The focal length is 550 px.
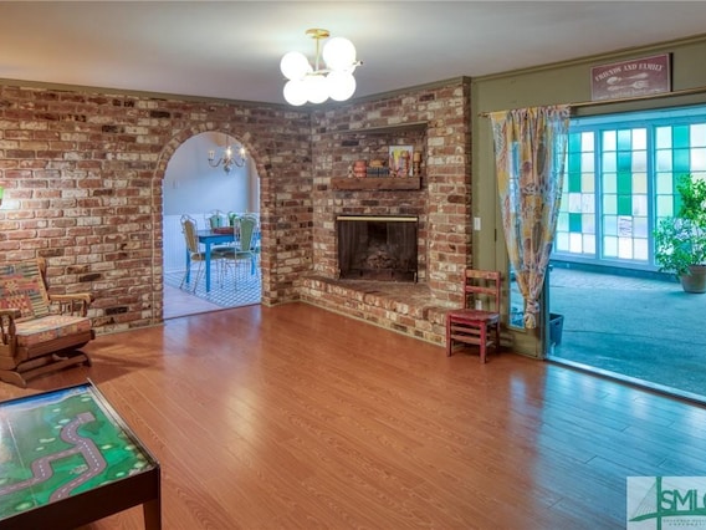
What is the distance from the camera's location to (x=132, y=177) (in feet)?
18.2

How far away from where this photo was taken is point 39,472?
204 centimetres

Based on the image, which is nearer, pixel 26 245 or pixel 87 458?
pixel 87 458

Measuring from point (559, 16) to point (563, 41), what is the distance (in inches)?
22.8

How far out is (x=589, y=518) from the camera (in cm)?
238

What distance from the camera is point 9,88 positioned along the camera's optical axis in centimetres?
485

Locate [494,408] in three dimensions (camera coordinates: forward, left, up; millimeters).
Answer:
(3582, -921, -938)

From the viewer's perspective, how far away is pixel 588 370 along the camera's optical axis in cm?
427

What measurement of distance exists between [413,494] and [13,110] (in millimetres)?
4703

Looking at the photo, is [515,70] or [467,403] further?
[515,70]

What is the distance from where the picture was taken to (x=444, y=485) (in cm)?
267

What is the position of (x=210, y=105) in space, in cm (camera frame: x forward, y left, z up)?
(598, 155, 174)

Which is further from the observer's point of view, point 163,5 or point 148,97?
point 148,97

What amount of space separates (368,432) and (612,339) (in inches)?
126

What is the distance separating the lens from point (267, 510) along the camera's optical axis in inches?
98.0

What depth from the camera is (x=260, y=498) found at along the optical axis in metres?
2.59

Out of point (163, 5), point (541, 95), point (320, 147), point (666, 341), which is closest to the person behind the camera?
point (163, 5)

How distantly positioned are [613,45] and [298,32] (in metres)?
2.14

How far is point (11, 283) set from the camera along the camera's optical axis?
4.57m

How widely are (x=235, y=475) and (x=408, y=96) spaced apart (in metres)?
3.98

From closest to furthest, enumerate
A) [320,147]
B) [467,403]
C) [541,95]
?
[467,403] → [541,95] → [320,147]

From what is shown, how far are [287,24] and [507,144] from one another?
2.18 m

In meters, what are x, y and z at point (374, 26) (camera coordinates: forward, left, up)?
(3.27, -0.13, 1.42)
